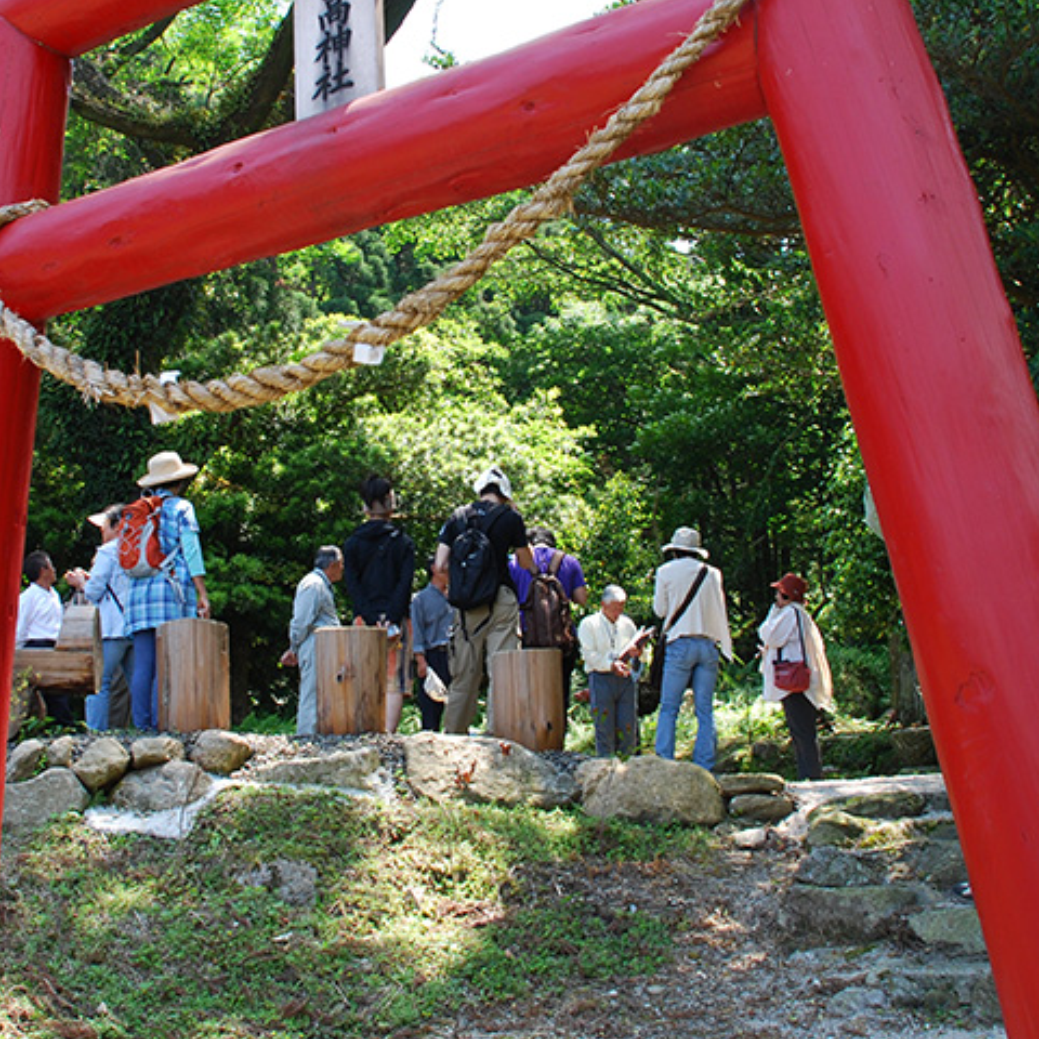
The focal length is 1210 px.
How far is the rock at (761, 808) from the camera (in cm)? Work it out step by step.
Endpoints: (727, 808), (795, 808)
Actual size ~ 35.9 cm
Apparent size = 795 - 727 = 68 px
Depth = focal length * actual size / apparent size = 1210 * 35.9 / 68 = 638.8 cm
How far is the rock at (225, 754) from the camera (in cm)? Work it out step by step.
Endpoints: (190, 751), (253, 752)
Actual size ~ 32.1 cm
Apparent size = sqrt((253 - 190)**2 + (752 - 751)**2) = 63 px
Depth = focal length * actual size / apparent size = 1210 * 32.1 / 63 = 616.5 cm
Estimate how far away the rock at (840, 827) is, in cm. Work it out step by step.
Endpoints: (806, 830), (868, 828)
Actual size ~ 31.4 cm
Apparent size = sqrt((868 - 806)**2 + (830 - 828)**2) = 62 px
Depth = focal length * actual size / apparent size = 1210 * 31.4 / 62 = 612.8 cm
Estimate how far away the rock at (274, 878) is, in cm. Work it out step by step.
Endpoints: (241, 874), (310, 904)
Actual size ~ 32.3 cm
Apparent size = sqrt((310 - 241)**2 + (904 - 874)**2) = 75 px
Depth = focal length * actual size / apparent size = 1210 * 32.3 / 75 = 521.1 cm
